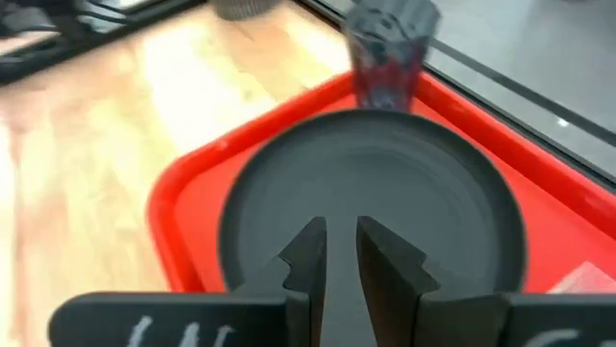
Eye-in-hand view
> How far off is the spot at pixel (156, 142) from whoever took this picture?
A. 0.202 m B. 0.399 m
B
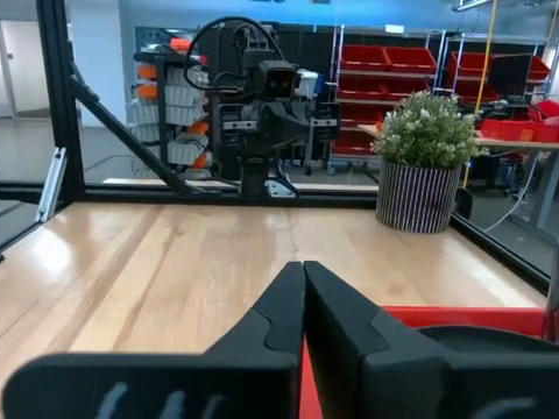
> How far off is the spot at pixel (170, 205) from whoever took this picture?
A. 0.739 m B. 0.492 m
A
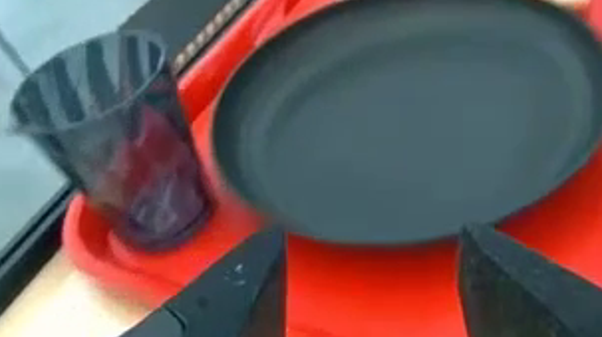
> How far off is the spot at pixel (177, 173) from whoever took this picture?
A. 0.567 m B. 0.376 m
B
